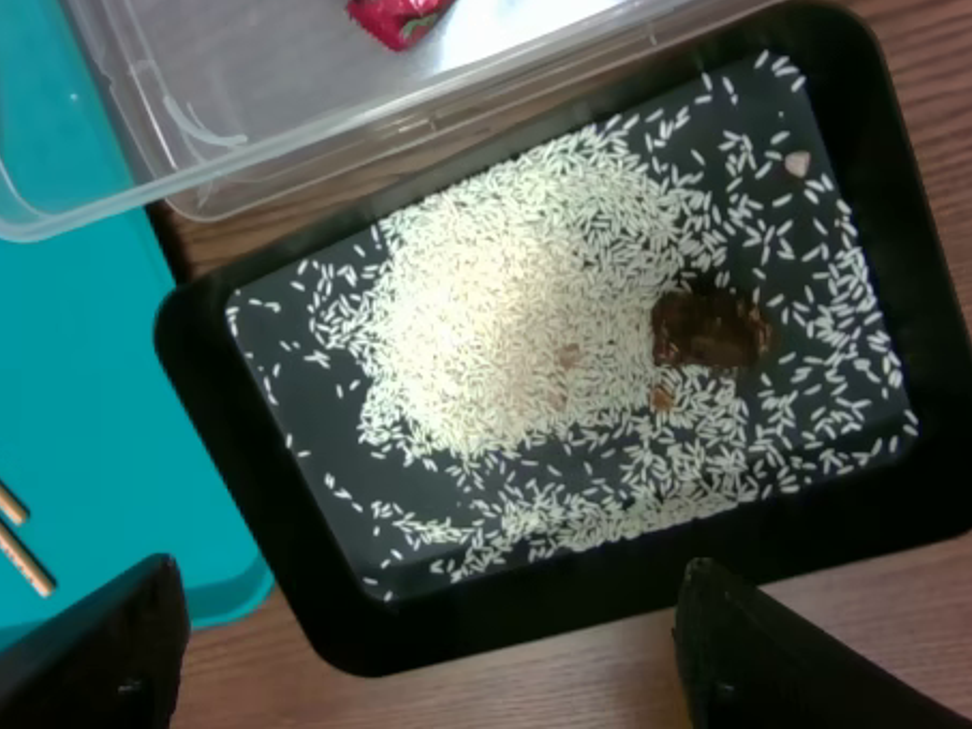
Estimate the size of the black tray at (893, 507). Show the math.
Physical span ≈ 27.2 cm
Edges: (222, 471), (938, 249)
Span in pixels = sqrt((938 - 222)^2 + (471 - 249)^2) = 750 px
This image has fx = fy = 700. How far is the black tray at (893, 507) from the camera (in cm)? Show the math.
Depth = focal length * physical span / span in pixels = 700 * 27.2 / 750 = 25.4 cm
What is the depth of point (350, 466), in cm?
31.9
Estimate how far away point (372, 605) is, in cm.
33.4
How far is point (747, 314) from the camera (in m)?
0.257
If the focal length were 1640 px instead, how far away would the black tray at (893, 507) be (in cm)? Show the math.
Depth = focal length * physical span / span in pixels = 1640 * 27.2 / 750 = 59.5 cm
